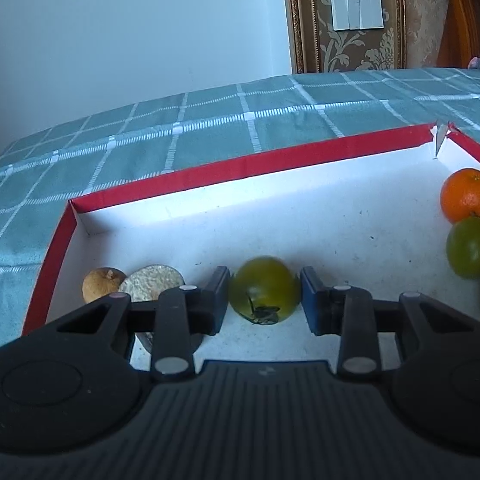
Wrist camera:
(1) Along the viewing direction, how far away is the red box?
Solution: 22.9 centimetres
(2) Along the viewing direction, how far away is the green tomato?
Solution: 13.9 centimetres
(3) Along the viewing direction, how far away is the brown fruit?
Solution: 15.2 centimetres
